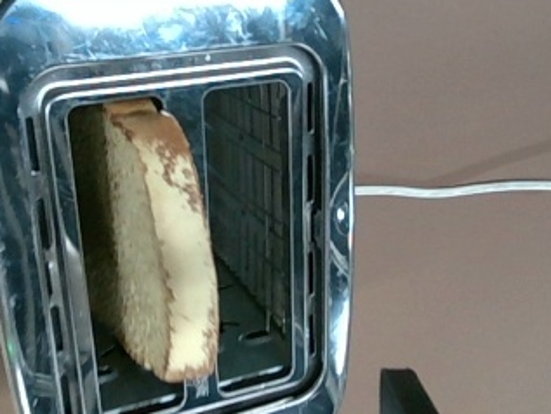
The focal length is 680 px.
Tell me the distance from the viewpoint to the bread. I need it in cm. 23.7 centimetres
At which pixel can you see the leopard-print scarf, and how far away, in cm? No leopard-print scarf in view, so I can't say.
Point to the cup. I can't tell, because I don't see any cup.
